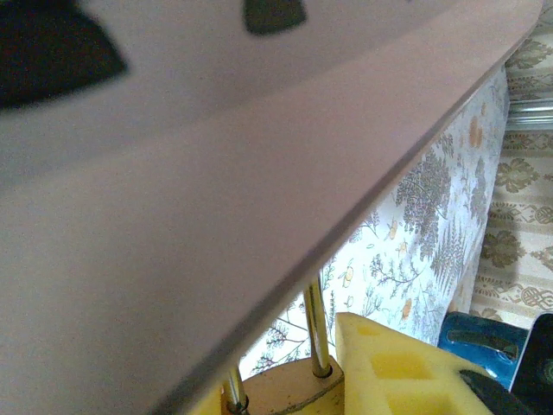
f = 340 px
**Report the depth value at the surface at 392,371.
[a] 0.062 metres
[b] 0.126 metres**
a

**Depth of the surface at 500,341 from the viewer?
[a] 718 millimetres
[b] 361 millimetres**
b

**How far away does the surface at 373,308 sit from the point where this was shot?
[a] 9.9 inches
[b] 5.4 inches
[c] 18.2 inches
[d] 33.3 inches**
a

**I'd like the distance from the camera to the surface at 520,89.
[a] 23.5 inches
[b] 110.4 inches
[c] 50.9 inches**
a

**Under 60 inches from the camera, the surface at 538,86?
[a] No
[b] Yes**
b

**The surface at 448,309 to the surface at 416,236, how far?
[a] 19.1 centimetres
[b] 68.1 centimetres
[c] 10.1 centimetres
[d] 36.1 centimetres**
a

